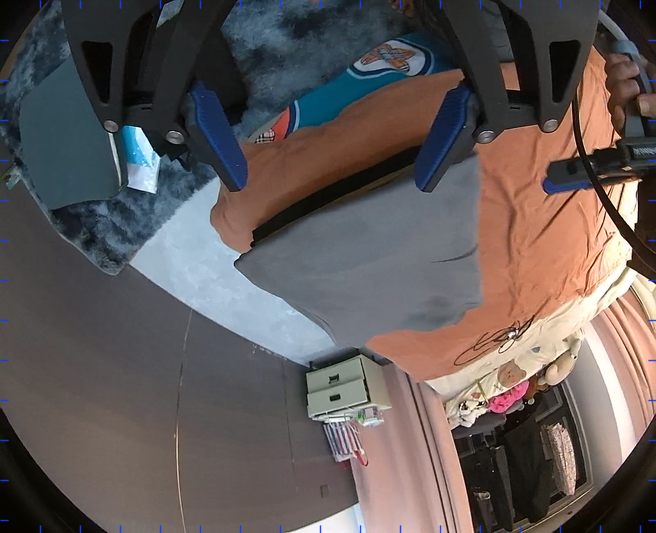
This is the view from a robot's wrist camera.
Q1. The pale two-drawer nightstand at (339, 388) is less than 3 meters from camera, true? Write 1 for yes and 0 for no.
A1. 1

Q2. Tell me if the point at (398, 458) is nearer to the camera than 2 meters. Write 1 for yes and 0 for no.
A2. 1

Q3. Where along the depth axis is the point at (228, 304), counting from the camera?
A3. ~1.28 meters.

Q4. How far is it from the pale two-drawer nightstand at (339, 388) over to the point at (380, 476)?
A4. ~0.76 meters.

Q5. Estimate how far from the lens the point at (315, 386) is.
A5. ~1.61 meters.

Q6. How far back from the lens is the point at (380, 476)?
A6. ~1.30 meters.

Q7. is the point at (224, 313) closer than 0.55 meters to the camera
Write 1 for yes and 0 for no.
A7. 0

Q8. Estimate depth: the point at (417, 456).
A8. ~1.25 meters.

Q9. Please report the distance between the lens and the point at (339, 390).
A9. ~1.51 meters.

